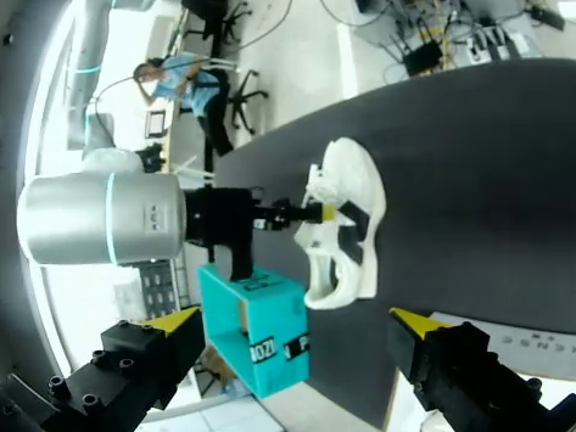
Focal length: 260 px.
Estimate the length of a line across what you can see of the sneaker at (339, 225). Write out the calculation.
Real span ≈ 28.3 cm
Edge pixels: (331, 308), (349, 139)
Apparent span = √((349 − 331)² + (308 − 139)²) = 170 px
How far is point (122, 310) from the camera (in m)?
2.35
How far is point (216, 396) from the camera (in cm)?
275.0
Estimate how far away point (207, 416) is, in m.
2.38
